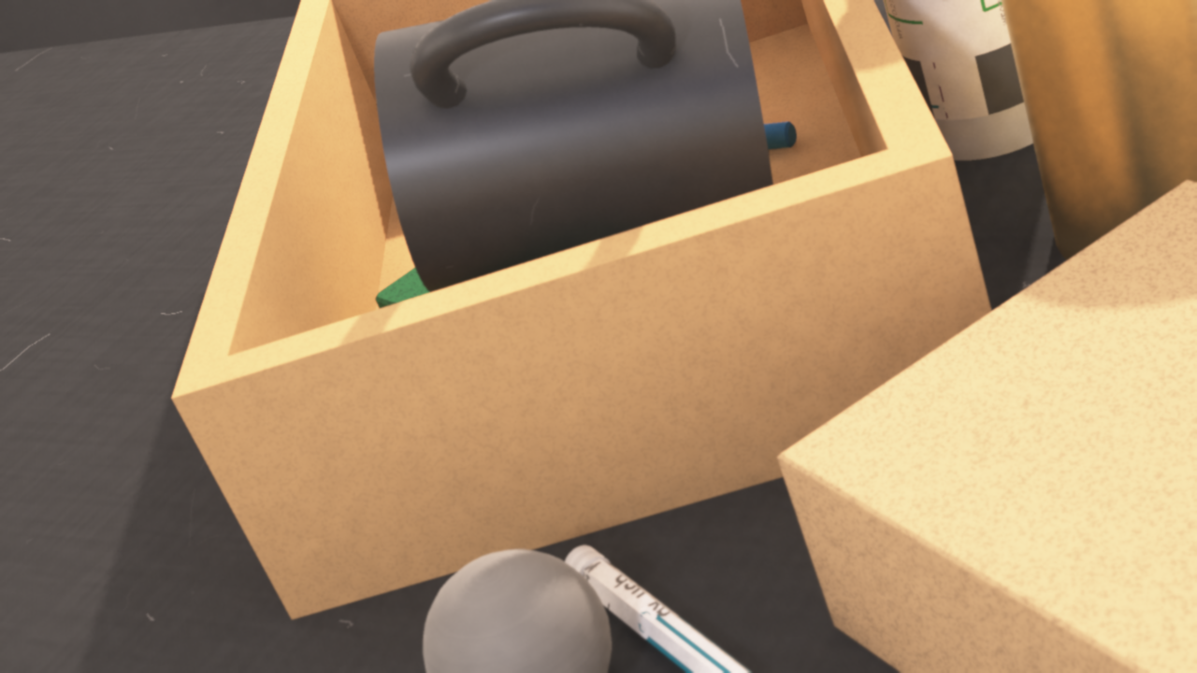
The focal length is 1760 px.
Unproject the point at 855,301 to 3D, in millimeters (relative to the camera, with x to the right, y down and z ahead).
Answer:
(63, -9, 433)

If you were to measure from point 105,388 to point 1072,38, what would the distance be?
0.36 meters

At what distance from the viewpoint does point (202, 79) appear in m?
0.90

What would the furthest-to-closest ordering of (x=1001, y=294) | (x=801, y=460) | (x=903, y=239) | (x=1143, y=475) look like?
(x=1001, y=294)
(x=903, y=239)
(x=801, y=460)
(x=1143, y=475)

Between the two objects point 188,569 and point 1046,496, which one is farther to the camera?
point 188,569

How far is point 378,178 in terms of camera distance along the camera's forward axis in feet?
2.21

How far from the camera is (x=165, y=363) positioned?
63.6 centimetres

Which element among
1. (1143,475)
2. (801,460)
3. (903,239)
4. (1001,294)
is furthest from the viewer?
(1001,294)

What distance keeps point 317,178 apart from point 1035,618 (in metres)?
0.34

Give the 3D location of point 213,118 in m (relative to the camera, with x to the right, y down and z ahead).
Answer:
(-0.185, -0.105, 0.846)

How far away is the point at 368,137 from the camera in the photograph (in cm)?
67.8

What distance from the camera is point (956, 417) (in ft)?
1.21

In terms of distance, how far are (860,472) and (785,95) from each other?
308 mm

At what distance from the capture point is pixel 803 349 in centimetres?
43.9

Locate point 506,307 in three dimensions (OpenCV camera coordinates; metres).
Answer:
(-0.022, -0.007, 0.430)

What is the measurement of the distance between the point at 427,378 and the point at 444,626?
7.5cm

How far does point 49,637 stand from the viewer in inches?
20.00

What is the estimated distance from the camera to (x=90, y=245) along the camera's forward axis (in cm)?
75.8

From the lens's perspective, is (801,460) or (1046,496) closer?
(1046,496)

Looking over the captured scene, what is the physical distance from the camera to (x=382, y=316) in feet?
1.44

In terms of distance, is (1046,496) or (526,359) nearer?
(1046,496)

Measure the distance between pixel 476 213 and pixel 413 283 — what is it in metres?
0.08

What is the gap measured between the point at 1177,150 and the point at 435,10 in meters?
0.33
